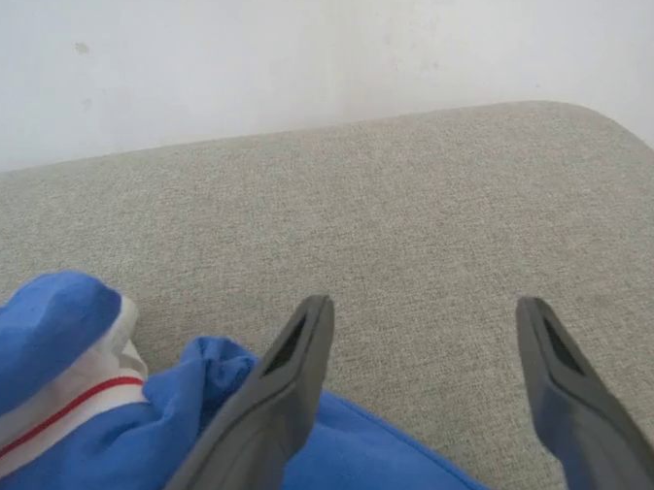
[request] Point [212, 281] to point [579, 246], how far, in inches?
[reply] Approx. 7.4 inches
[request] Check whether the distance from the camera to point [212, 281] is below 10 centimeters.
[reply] No
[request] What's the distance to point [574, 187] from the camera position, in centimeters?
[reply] Approx. 28.3 centimeters
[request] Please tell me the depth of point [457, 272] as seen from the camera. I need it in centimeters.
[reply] Approx. 23.2 centimeters
